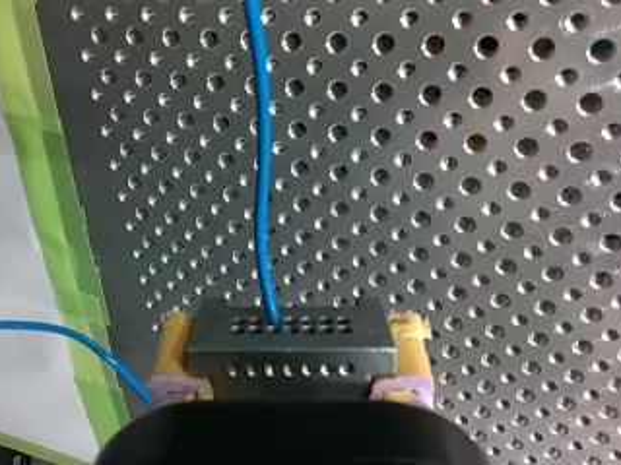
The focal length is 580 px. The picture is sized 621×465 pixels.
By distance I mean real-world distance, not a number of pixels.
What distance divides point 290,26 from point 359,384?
0.183 meters

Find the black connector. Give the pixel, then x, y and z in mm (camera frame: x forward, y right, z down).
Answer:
[290, 328], at (119, -4, 20)

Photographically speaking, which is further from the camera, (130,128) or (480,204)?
(130,128)

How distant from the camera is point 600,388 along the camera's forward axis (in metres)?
0.299

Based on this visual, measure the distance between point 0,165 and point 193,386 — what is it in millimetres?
307

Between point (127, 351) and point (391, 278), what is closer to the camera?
point (391, 278)

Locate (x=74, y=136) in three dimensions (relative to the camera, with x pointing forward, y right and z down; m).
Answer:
(0.324, -0.132, -0.054)

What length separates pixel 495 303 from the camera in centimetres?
29.4

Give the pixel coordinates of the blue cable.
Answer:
(262,175)

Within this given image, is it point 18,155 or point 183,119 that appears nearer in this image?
point 183,119

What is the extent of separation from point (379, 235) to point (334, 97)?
0.072 meters

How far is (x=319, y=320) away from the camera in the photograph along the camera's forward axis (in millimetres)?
121

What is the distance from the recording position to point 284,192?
11.73 inches

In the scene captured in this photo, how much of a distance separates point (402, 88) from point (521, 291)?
114 millimetres

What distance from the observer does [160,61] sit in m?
0.285

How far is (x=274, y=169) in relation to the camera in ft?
0.958

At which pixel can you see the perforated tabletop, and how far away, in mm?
[503, 194], 262 mm

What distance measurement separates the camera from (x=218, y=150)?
0.297m

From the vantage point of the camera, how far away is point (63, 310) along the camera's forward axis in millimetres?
414

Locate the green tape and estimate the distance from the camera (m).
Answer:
(57,194), 0.353 m

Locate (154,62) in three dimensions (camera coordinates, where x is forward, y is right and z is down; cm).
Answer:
(28.4, -7.6, -8.2)
